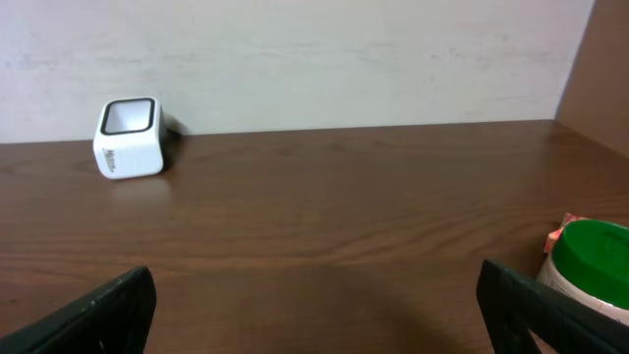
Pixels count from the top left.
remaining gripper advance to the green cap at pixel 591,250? 11.3 cm
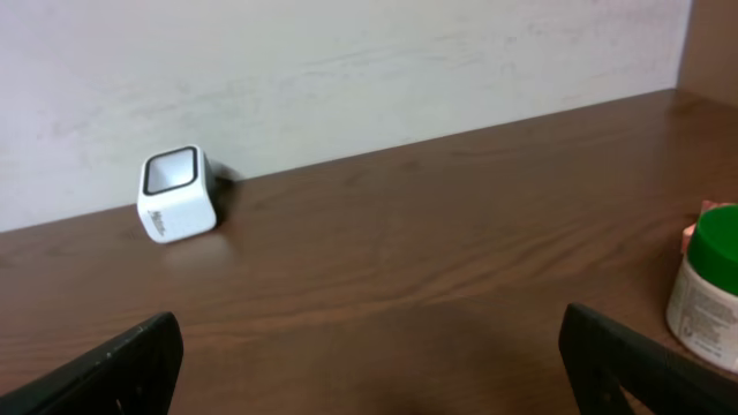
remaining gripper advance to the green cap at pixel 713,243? 11.6 cm
